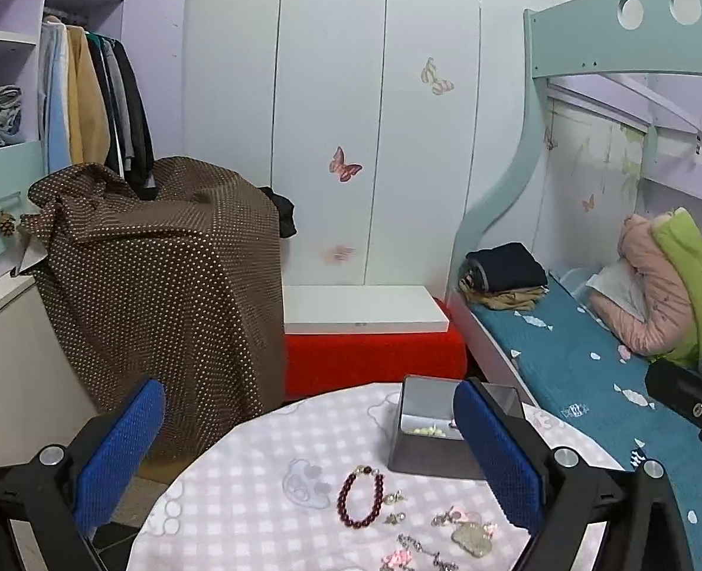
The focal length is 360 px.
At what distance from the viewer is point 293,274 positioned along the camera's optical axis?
148.0 centimetres

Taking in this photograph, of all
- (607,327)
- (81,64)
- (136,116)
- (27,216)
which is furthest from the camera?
(607,327)

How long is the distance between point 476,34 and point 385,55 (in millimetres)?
408

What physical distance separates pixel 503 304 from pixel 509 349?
241mm

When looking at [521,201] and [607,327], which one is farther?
[521,201]

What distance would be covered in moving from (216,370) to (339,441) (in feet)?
1.293

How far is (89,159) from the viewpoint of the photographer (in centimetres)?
74.3

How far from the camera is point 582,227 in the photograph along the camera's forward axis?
1.531 meters

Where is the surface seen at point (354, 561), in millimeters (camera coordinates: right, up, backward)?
(11, -247, -256)

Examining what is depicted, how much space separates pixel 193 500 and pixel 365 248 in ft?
4.110

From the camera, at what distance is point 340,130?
1.264 metres

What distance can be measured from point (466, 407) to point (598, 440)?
917 mm

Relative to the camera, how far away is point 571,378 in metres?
0.933

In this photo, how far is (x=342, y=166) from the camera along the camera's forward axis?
4.342 feet

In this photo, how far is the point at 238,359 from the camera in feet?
2.278

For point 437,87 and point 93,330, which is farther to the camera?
point 437,87

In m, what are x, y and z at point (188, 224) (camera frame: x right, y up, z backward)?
(-0.307, 0.117, -0.634)

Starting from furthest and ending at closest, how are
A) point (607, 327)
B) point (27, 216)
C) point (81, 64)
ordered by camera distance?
point (607, 327) → point (81, 64) → point (27, 216)

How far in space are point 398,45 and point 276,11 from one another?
47.4cm

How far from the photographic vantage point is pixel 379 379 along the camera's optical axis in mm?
1309

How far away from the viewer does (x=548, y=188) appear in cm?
143.5

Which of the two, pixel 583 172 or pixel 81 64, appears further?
pixel 583 172

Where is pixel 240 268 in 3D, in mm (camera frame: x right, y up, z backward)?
(-233, 37, -740)
